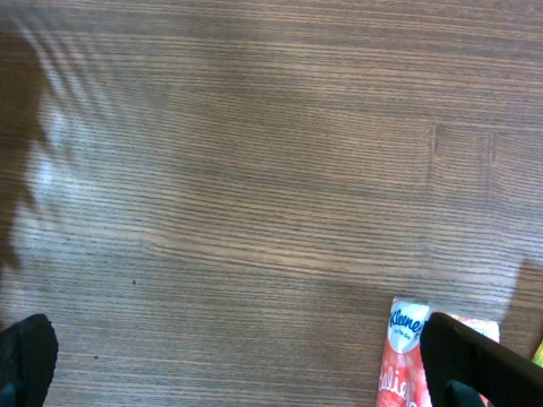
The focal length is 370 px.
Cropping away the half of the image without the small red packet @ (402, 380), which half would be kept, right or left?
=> right
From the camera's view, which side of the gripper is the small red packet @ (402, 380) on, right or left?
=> right
